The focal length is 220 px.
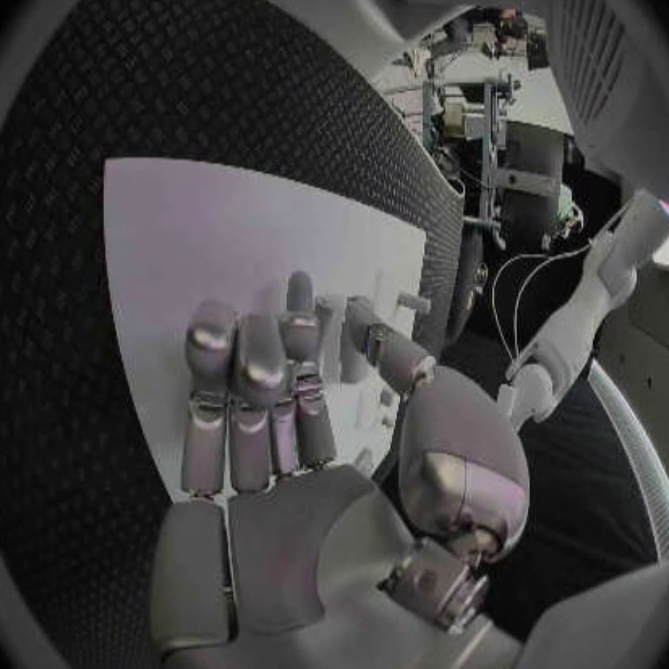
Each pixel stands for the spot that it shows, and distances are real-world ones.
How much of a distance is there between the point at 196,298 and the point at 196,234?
0.028 meters

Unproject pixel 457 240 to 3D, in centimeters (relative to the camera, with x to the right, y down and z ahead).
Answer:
(36.2, -22.4, 55.6)

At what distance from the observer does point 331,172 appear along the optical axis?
6.05 inches

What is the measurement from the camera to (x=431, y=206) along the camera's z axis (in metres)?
0.338

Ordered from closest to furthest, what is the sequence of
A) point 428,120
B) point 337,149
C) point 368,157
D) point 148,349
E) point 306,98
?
point 148,349
point 306,98
point 337,149
point 368,157
point 428,120

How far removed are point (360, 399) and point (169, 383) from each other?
22.1 cm

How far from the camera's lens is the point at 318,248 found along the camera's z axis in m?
0.160

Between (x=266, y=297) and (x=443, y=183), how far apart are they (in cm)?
41.5

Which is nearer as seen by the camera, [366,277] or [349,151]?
[349,151]

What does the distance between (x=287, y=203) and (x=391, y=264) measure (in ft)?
0.523

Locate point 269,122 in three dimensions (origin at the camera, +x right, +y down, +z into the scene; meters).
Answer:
(-0.040, -0.105, 0.106)

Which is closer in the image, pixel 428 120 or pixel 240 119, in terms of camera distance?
pixel 240 119

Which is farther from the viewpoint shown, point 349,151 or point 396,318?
point 396,318

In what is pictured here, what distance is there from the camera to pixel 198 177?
0.284 feet

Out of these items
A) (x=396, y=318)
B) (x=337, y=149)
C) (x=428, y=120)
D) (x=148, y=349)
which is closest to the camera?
(x=148, y=349)

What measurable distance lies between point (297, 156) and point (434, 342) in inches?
21.97

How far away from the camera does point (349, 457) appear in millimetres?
293

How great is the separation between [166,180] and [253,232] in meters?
0.055

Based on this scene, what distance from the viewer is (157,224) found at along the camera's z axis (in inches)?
3.06

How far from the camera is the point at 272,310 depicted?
14.2 centimetres

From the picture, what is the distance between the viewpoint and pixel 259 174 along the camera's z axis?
11.2 centimetres

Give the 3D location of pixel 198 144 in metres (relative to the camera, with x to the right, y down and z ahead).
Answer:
(-0.070, -0.078, 0.082)

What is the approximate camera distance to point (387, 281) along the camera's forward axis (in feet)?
0.833
